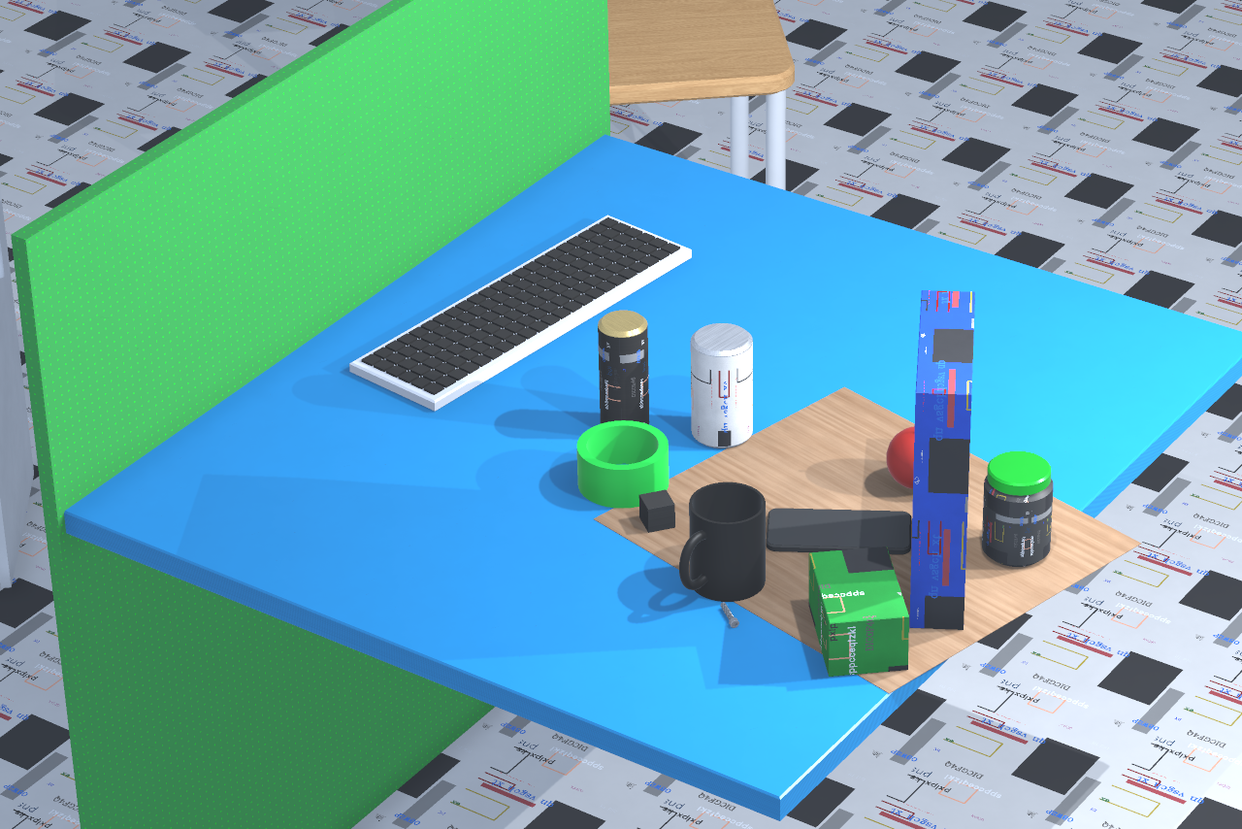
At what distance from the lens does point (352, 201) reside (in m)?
4.365

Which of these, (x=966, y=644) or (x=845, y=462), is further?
(x=845, y=462)

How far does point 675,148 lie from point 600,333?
2128 millimetres

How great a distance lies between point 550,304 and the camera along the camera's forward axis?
173.15 inches

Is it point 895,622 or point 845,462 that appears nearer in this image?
point 895,622

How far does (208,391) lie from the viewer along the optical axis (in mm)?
4240

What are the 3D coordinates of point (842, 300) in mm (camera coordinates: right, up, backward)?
(253, 130, -4427)

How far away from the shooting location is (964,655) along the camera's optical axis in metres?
5.040

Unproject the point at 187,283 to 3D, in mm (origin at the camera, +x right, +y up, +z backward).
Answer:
(-463, 139, -4152)

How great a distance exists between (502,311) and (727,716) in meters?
0.786

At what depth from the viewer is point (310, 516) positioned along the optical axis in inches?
160.23

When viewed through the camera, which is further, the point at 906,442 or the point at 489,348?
the point at 489,348

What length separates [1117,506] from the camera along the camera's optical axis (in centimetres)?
532.9

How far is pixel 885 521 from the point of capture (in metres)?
4.026

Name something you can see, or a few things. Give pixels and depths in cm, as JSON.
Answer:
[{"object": "cube", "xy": [657, 511], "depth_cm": 402.0}]

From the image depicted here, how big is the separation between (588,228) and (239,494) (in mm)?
644

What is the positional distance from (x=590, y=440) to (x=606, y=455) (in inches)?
1.54

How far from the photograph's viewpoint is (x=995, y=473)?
3927mm
